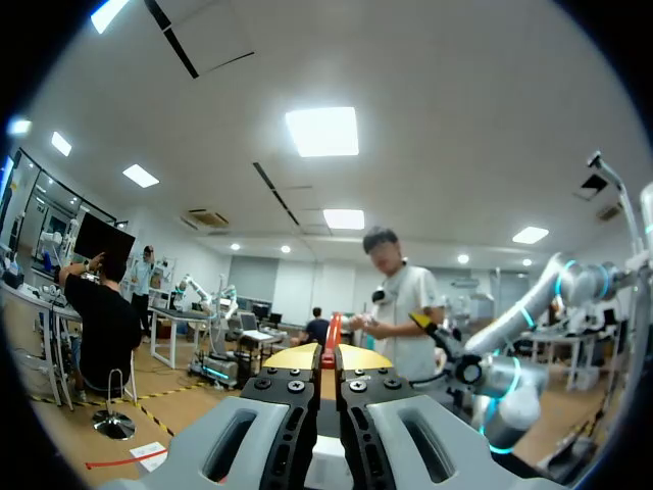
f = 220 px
From where this photo was taken, how far away is the spot at pixel (488, 133) in metres? Reply in plain English. The image puts the spot at pixel (488, 133) at a depth of 1.38m.
Can you tell me which is farther away, the spot at pixel (303, 262) or the spot at pixel (204, 210)? Reply in plain English. Given the spot at pixel (303, 262) and the spot at pixel (204, 210), the farther one from the lens is the spot at pixel (303, 262).
Judging from the image, how far is the spot at pixel (279, 223) from the spot at pixel (204, 210) in metres? Reply in plain English. The distance separating the spot at pixel (279, 223) and the spot at pixel (204, 210) is roughly 1.46m.
Find the real distance, not the image one, between the spot at pixel (220, 255) and the spot at pixel (488, 133). (Unit: metres) Reply in plain English. Straight-line distance, the spot at pixel (220, 255) to the spot at pixel (488, 133): 6.48m.
Report the depth difference of the spot at pixel (279, 223) with respect to the spot at pixel (483, 216). (Unit: metres) Reply in plain English. The depth of the spot at pixel (279, 223) minus the depth of the spot at pixel (483, 216) comes out to 1.04m.
Camera-to-spot at pixel (220, 255) range in metres? Reply in plain English. The spot at pixel (220, 255) has a depth from the camera of 5.72m.
Depth estimate for the spot at pixel (194, 121), please. (Unit: metres) Reply in plain English. In this image, the depth of the spot at pixel (194, 121) is roughly 1.52m.
